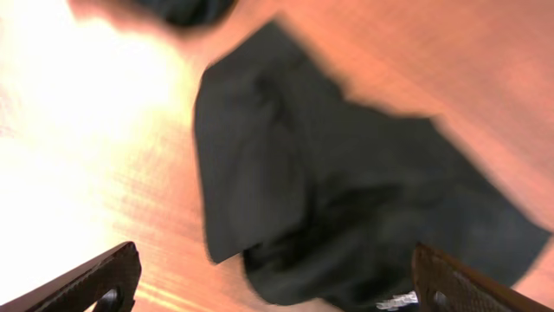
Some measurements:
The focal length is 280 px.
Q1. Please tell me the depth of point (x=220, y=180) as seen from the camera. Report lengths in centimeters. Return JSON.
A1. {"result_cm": 24.8}

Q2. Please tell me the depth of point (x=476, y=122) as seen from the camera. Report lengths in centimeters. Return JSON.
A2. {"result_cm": 31.0}

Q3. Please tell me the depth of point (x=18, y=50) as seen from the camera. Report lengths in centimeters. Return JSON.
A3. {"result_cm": 20.7}

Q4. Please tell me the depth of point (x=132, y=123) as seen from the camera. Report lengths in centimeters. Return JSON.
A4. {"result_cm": 22.8}

